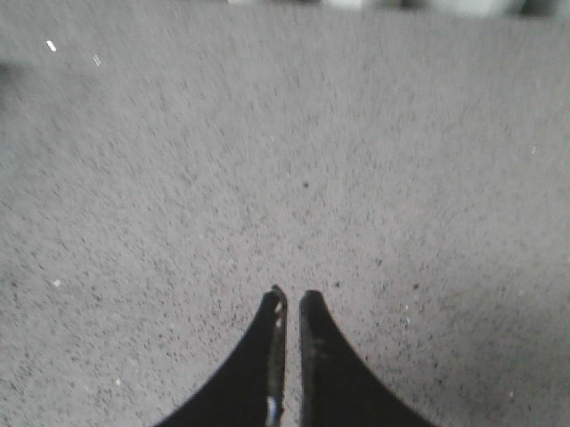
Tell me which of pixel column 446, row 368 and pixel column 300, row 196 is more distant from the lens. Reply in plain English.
Pixel column 300, row 196 is the more distant one.
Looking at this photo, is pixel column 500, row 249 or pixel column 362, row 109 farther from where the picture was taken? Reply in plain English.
I think pixel column 362, row 109.
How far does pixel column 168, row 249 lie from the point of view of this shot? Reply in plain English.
36.0cm or so.
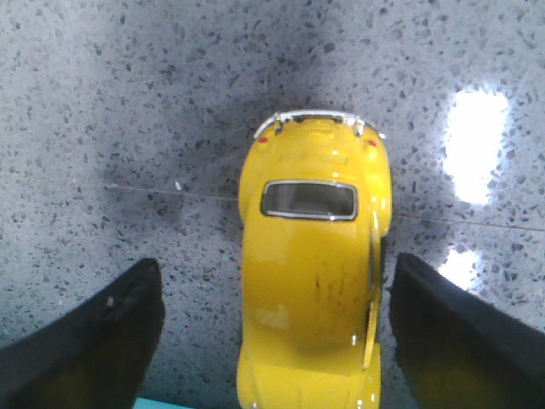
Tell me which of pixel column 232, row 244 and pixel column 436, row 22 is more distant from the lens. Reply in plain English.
Pixel column 232, row 244 is the more distant one.
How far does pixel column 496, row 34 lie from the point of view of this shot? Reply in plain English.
12.3cm or so.
